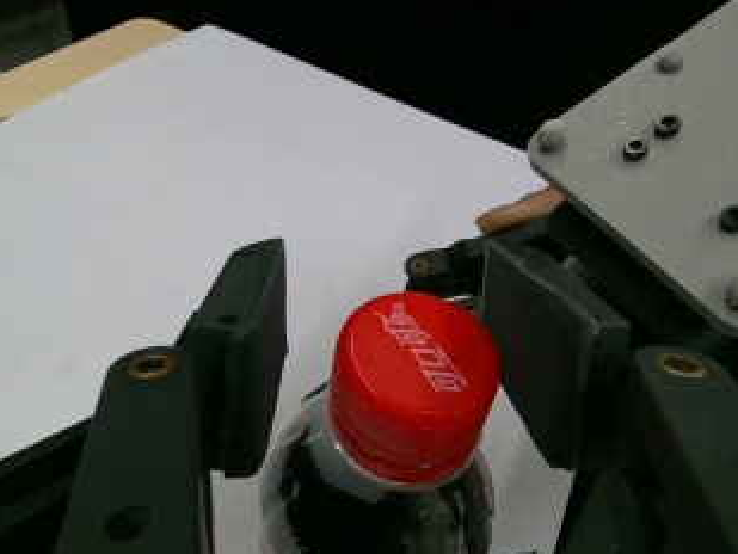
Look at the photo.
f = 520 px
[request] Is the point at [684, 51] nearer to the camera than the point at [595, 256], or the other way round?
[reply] That would be the point at [684, 51].
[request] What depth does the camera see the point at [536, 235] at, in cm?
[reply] Maybe 16.5 cm.
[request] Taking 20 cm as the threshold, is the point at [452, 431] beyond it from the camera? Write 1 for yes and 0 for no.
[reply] 0
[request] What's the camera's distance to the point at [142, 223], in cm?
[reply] That's 36.3 cm.
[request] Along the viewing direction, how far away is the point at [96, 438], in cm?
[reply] The point at [96, 438] sits about 5.8 cm away.
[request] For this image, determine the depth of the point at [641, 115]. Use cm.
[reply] 11.3 cm from the camera.
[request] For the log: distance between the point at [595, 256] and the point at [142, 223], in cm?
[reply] Approximately 31.8 cm.
